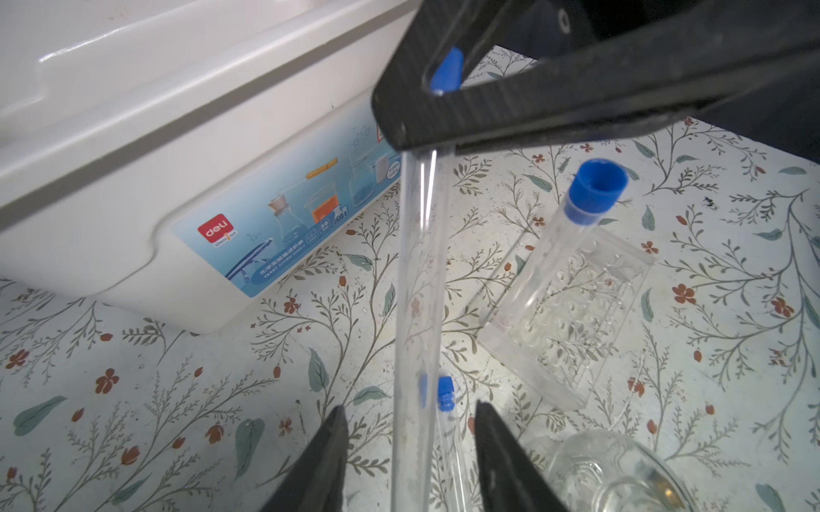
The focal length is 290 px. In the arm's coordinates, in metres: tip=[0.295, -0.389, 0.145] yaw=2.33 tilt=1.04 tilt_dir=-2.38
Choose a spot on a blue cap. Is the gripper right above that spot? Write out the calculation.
Blue cap: pixel (599, 184)
Where the gripper would land: (411, 440)
Offset right in the picture: about 0.067 m
Offset up in the picture: about 0.065 m
Picture right, in the arm's axes = (cos(yaw), sin(yaw)) = (cos(2.33), sin(2.33)) = (-0.688, 0.725)
Picture up, in the arm's axes = (-sin(yaw), cos(yaw)) = (-0.725, -0.688)
Move = offset right * picture right + offset up * picture up = 0.067 * (-0.688, 0.725) + 0.065 * (-0.725, -0.688) = (-0.093, 0.004) m
New position = tip + move = (0.295, -0.389) + (-0.093, 0.004) = (0.202, -0.385) m
Distance to move = sqrt((-0.093)^2 + 0.004^2) = 0.093 m
Lined up (within 0.02 m)? 0.093 >= 0.02, so no
